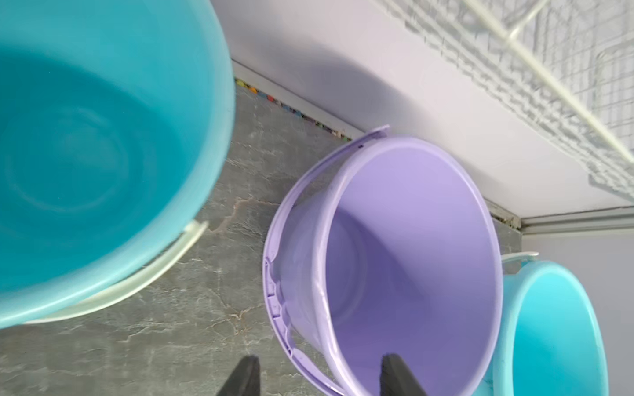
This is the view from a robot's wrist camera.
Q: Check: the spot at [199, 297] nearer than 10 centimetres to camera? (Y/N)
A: N.
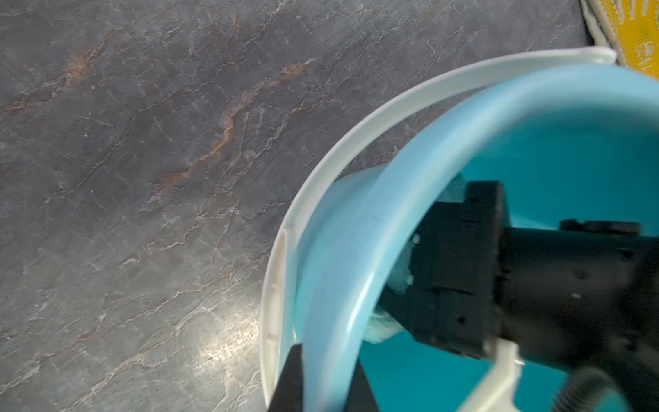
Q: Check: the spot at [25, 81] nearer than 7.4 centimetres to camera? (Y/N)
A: N.
